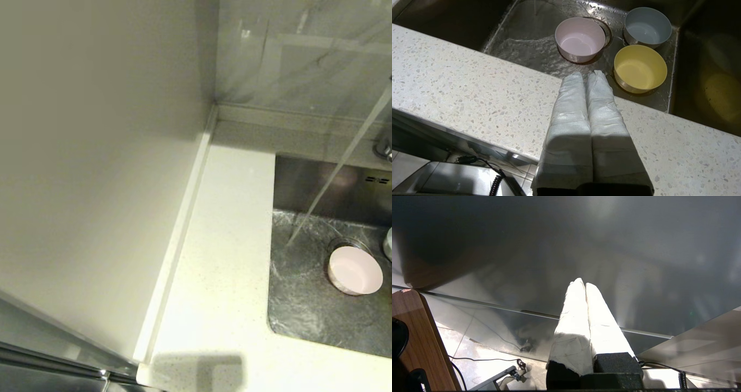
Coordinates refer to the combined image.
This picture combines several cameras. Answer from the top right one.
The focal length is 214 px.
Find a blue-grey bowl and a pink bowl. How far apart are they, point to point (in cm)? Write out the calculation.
Blue-grey bowl: at (647, 26), depth ≈ 58.5 cm
Pink bowl: at (580, 39), depth ≈ 56.5 cm
Gap across the image ≈ 19.2 cm
Depth gap = 58.5 - 56.5 = 2.0 cm
Straight-line distance = √(gap across the image² + depth gap²) = √(19.2² + 2.0²) = 19.3 cm
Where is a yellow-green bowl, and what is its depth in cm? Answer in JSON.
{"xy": [640, 68], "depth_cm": 52.4}
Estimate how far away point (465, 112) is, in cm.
23.2
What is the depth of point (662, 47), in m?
0.568
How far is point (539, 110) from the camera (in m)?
0.236
